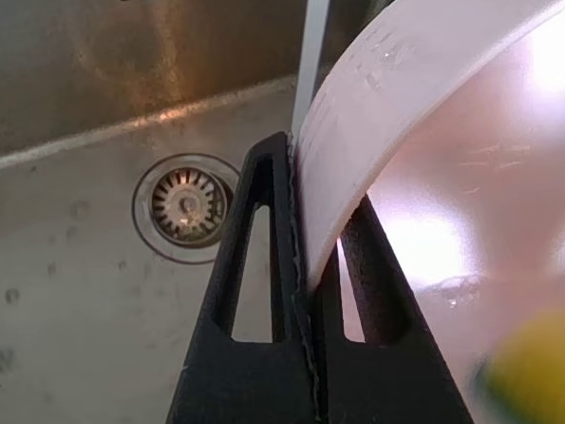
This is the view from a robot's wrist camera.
Checking: how far is the sink located at column 21, row 118 from my camera right now, in inches?
Answer:
about 19.8 in
Range to the spot at pixel column 58, row 137, in inches?
Answer:
about 21.6 in
Compare the spot at pixel column 10, row 138 with the spot at pixel column 466, row 151: which one is closer to the camera?
Answer:
the spot at pixel column 466, row 151
For this image, determine the depth of the spot at pixel column 101, row 166. Report lengths in inches.
Answer:
about 22.4 in
